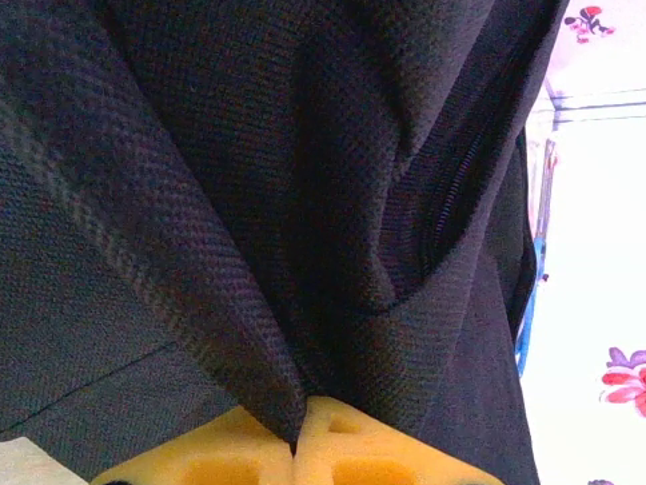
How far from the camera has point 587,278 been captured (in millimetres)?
715

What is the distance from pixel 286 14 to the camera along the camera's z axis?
3.02 inches

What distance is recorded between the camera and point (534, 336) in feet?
2.41

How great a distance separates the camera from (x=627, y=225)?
70.4 cm

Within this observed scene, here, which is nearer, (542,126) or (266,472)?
(266,472)

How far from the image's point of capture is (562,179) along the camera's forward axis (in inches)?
29.89

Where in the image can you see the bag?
[170,139]

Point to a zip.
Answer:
(449,198)

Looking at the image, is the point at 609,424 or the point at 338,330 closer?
the point at 338,330

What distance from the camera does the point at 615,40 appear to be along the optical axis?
0.61 metres

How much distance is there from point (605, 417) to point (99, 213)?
2.464 ft

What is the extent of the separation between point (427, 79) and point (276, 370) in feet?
0.16

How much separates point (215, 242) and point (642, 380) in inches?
28.91

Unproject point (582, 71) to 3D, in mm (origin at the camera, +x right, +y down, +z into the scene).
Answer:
(327, -216, 677)

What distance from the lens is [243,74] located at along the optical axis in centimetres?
7.8

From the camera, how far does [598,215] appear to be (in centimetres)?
72.4

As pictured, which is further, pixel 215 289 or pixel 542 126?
pixel 542 126

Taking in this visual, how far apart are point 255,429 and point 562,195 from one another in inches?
30.09

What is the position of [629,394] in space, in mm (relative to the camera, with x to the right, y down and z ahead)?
(372, 185, 663)
